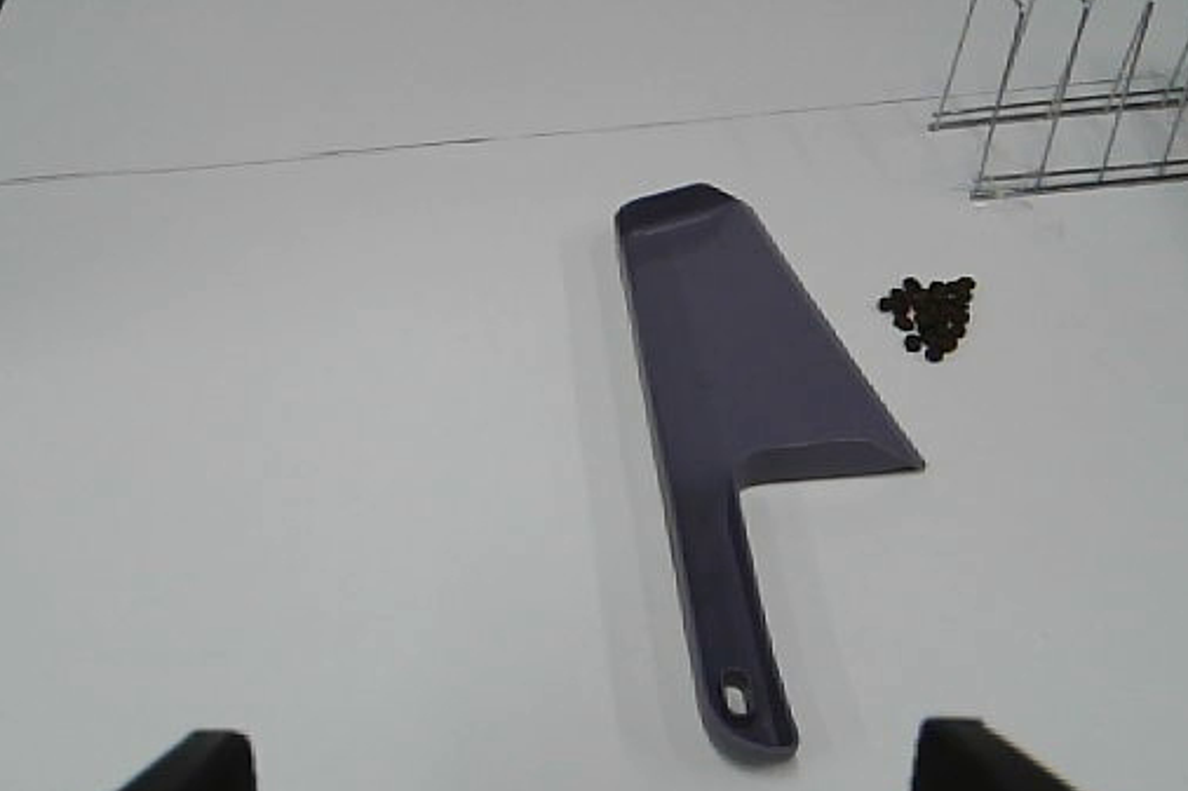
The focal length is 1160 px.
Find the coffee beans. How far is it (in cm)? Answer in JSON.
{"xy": [930, 313], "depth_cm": 56.6}
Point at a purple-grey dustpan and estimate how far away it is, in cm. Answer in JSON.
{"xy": [736, 343], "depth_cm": 55.1}
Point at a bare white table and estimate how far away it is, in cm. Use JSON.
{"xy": [301, 508], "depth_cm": 49.1}
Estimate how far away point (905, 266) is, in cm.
59.4
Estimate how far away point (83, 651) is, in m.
0.444
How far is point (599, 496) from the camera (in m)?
0.493
